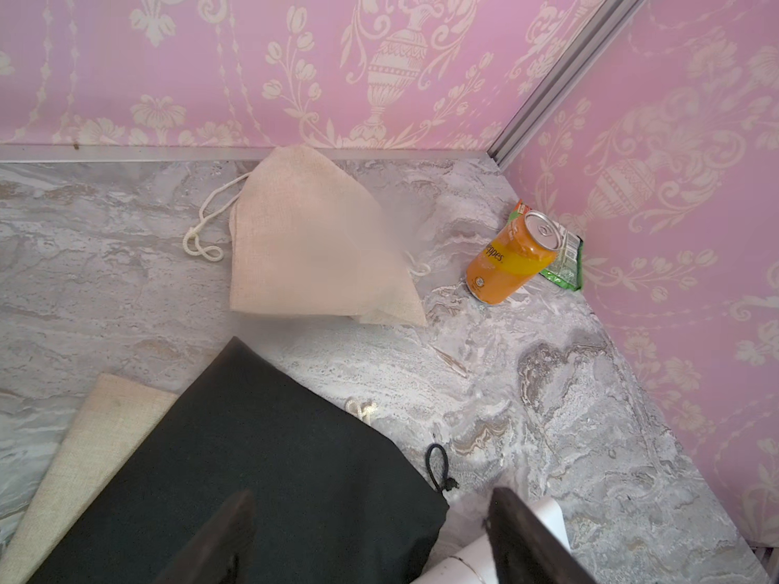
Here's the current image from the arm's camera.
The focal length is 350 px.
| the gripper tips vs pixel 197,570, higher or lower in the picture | higher |
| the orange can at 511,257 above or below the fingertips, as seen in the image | above |
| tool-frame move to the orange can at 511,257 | right: 16.0 cm; down: 4.8 cm; forward: 32.7 cm |
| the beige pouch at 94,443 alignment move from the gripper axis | left: 19.7 cm; down: 10.4 cm |
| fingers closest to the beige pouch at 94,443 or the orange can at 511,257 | the beige pouch |
